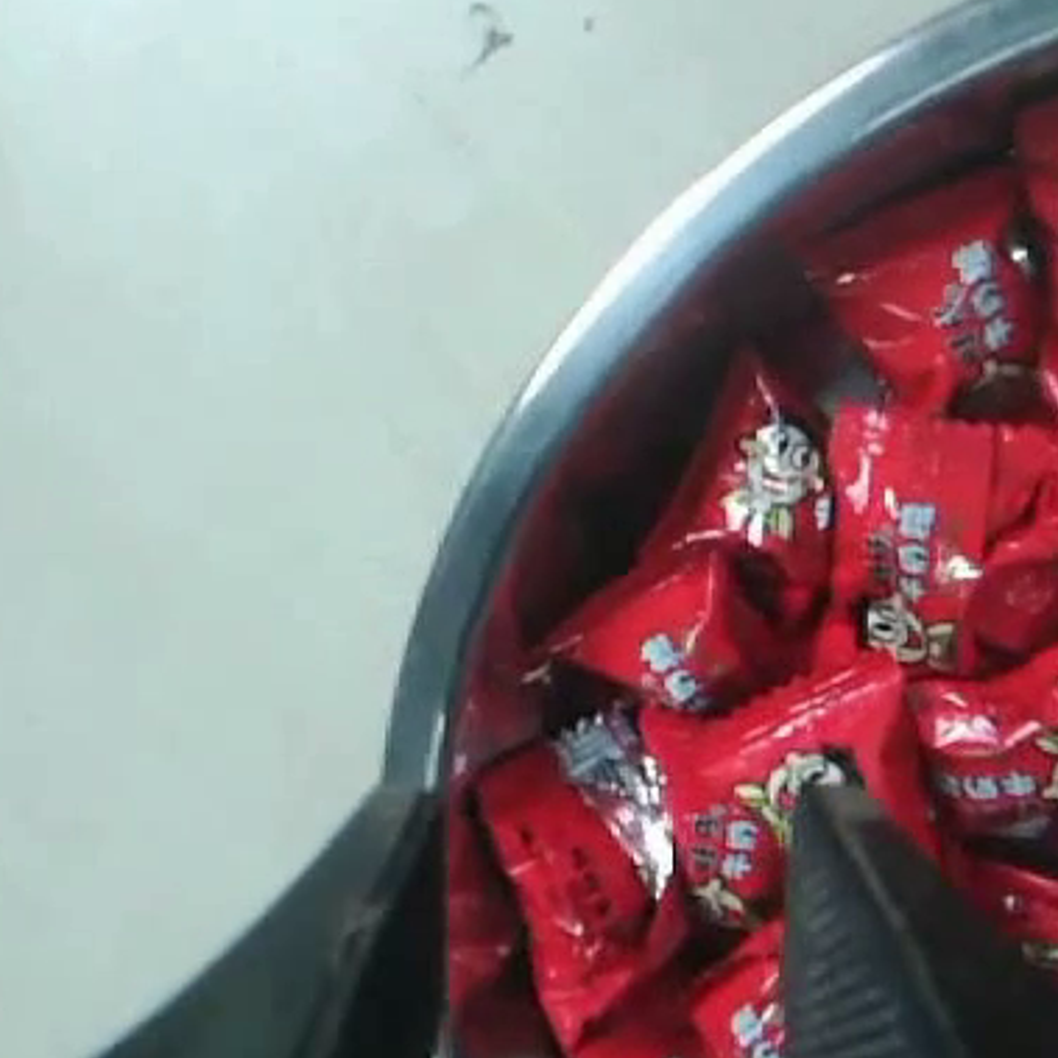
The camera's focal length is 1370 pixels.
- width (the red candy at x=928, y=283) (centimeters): 2.2
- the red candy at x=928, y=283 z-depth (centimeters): 17.2
